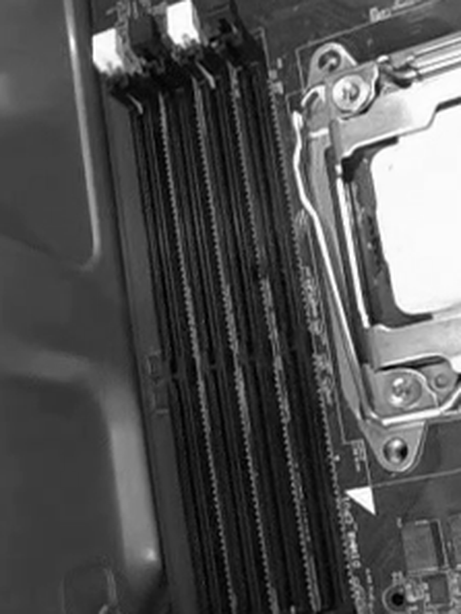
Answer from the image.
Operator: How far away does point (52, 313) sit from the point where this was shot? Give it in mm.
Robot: Estimated at 191 mm.
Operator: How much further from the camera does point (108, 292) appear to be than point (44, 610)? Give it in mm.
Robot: The gap is 48 mm.
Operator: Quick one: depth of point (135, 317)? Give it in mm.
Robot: Estimated at 214 mm.
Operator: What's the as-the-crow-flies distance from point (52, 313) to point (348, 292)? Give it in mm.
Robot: Straight line: 66 mm.
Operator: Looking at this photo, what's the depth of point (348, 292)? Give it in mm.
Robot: Around 188 mm.
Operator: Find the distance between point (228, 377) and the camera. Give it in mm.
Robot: Close to 197 mm.
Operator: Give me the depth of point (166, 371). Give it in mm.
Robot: I'd say 204 mm.
